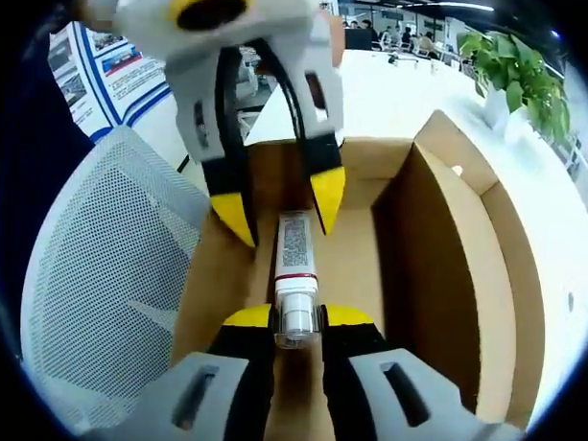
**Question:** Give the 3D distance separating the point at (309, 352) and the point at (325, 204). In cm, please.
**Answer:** 11.9 cm

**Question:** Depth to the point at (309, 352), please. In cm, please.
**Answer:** 13.9 cm

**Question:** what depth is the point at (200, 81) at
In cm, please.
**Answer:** 7.7 cm

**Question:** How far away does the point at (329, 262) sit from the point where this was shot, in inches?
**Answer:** 7.3 in

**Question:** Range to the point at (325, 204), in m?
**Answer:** 0.119 m

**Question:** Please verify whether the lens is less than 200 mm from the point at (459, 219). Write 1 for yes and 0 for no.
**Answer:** 1

